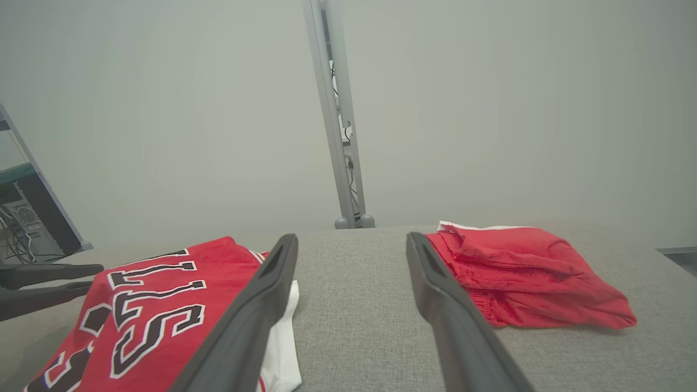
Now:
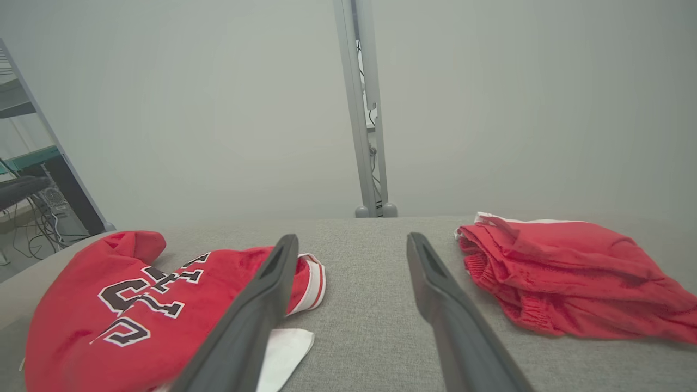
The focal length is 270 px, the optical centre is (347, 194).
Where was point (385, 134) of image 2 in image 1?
[360, 148]
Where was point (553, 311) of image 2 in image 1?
[496, 305]
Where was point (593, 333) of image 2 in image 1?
[530, 323]
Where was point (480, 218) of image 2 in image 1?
[441, 226]
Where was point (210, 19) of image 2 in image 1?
[190, 41]
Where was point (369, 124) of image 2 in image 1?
[344, 138]
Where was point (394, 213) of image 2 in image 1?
[372, 224]
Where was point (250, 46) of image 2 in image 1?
[229, 67]
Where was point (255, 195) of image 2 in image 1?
[236, 209]
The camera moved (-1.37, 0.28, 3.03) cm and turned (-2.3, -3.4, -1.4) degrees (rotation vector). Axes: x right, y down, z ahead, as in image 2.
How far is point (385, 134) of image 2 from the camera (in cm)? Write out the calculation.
Same point in image 1: (360, 148)
Lens distortion: small
Corrected for the turn = (360, 148) rotated by (2.3, 3.4, 1.4) degrees = (378, 137)
Disparity in x = 378 - 385 = -7 px, too small to triangulate
Depth by eye ≈ 66.5 cm
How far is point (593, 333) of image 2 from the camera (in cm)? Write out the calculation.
Same point in image 1: (530, 323)
Lens distortion: too large to triangulate
Depth by eye ≈ 18.8 cm
